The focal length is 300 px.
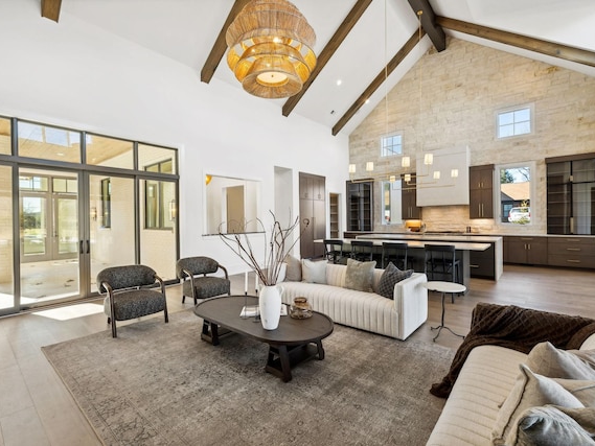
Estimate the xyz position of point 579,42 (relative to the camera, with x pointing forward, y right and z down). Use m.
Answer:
(6.10, 5.55, -3.56)

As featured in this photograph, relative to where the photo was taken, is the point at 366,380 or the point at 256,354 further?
the point at 256,354

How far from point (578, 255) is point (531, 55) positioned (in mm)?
5205

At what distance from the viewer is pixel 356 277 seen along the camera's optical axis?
4.07 metres

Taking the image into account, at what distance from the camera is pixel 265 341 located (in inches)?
99.9

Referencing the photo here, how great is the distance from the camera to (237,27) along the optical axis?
9.70 ft

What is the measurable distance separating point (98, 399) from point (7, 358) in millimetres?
1537

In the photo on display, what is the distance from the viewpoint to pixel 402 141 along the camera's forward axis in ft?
34.4

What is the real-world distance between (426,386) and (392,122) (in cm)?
983

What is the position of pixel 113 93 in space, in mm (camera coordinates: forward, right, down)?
(5325, -3327, -2338)

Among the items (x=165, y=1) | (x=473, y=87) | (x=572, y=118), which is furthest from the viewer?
(x=473, y=87)

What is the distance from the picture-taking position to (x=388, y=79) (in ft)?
33.1

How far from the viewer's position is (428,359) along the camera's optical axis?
2959mm

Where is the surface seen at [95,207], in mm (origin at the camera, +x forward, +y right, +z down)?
(5204, -3571, -277)

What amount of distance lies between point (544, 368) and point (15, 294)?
6.07 metres

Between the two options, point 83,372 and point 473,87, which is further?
point 473,87

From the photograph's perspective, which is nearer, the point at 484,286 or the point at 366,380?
the point at 366,380

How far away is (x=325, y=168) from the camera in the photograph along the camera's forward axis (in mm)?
10731

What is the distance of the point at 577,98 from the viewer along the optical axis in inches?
301

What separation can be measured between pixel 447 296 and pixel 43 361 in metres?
5.66

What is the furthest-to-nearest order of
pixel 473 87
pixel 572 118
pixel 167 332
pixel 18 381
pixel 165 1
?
pixel 473 87 > pixel 572 118 > pixel 165 1 > pixel 167 332 > pixel 18 381

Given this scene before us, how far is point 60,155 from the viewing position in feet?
15.6

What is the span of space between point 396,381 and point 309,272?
2.24 m
